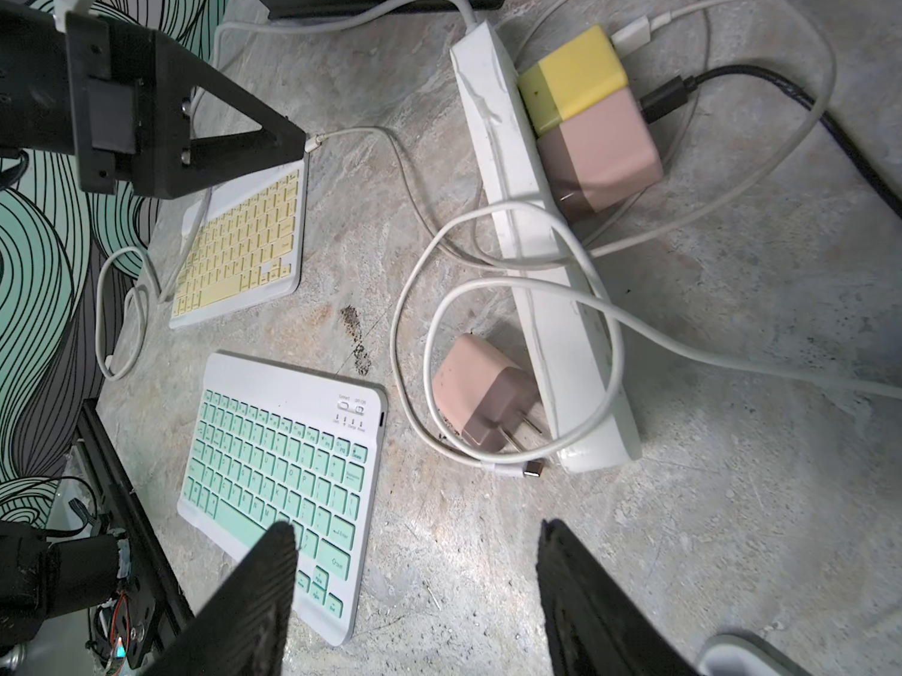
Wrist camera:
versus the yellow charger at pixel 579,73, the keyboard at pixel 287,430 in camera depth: farther
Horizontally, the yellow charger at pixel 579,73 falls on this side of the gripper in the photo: right
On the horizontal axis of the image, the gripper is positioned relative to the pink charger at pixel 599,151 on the left.
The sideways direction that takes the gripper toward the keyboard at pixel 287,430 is left.
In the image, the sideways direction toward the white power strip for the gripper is right.
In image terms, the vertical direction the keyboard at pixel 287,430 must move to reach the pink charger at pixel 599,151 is up.
